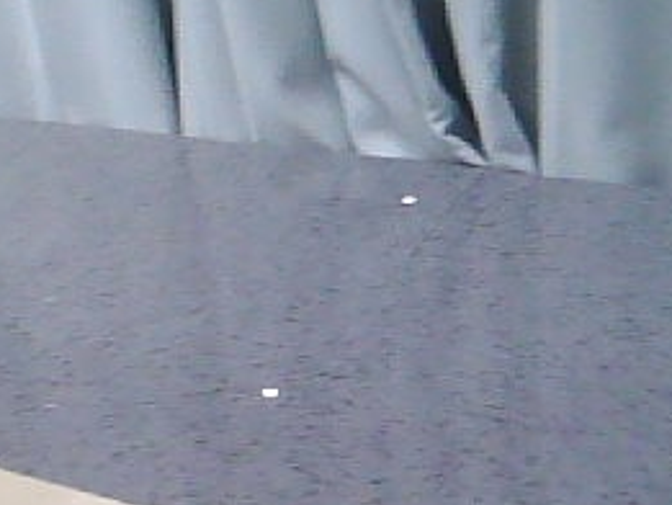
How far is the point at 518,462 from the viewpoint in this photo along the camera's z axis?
466 millimetres

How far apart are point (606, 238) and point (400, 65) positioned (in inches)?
5.86

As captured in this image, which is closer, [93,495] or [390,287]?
[93,495]

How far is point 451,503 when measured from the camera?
1.471 ft

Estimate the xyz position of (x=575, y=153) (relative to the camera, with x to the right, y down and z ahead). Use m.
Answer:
(0.124, -0.052, 0.665)

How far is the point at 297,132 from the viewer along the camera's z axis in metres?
0.734

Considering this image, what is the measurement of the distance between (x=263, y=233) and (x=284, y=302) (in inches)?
2.86

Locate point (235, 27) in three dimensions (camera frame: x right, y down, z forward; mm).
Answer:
(-57, -127, 708)

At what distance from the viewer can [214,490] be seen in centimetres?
46.5

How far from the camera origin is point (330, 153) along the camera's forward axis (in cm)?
73.0

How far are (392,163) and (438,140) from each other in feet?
0.105

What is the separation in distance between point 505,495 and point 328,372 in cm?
10.8

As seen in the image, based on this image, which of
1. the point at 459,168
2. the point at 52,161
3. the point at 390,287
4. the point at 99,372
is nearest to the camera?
the point at 99,372

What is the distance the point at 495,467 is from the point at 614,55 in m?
0.257

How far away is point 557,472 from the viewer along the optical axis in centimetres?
45.8

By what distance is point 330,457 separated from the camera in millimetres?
477

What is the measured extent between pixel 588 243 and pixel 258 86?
0.220m

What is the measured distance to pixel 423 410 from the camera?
49.9cm

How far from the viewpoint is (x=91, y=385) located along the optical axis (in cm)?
53.6

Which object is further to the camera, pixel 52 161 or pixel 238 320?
pixel 52 161

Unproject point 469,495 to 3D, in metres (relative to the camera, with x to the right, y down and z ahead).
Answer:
(0.047, 0.086, 0.451)

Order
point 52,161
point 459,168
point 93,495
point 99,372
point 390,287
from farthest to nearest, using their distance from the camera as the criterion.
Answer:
point 52,161 > point 459,168 > point 390,287 > point 99,372 > point 93,495

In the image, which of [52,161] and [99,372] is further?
[52,161]
